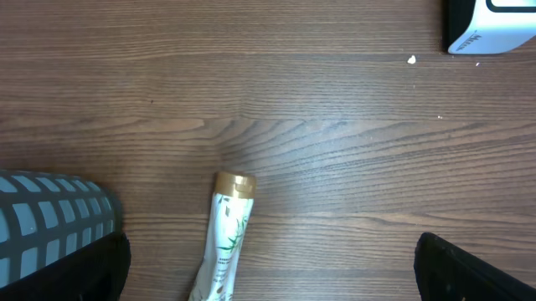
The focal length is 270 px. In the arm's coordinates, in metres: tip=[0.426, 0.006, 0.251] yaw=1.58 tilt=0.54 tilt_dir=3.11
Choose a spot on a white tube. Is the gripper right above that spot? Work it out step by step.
White tube: at (235, 185)
Spot straight below the gripper: (264, 194)
Error right in the picture ≈ -0.032 m
Error up in the picture ≈ 0.013 m
Picture right, in the arm's axes = (cos(yaw), sin(yaw)) = (cos(1.58), sin(1.58)) = (-0.009, 1.000)
Picture up, in the arm's axes = (-sin(yaw), cos(yaw)) = (-1.000, -0.009)
Move = error right * picture right + error up * picture up = -0.032 * (-0.009, 1.000) + 0.013 * (-1.000, -0.009) = (-0.013, -0.032) m
Goal = tip + move = (0.426, 0.006) + (-0.013, -0.032) = (0.413, -0.026) m
Distance to move = sqrt((-0.013)^2 + (-0.032)^2) = 0.035 m
Lined up (within 0.02 m)? 0.035 >= 0.02, so no
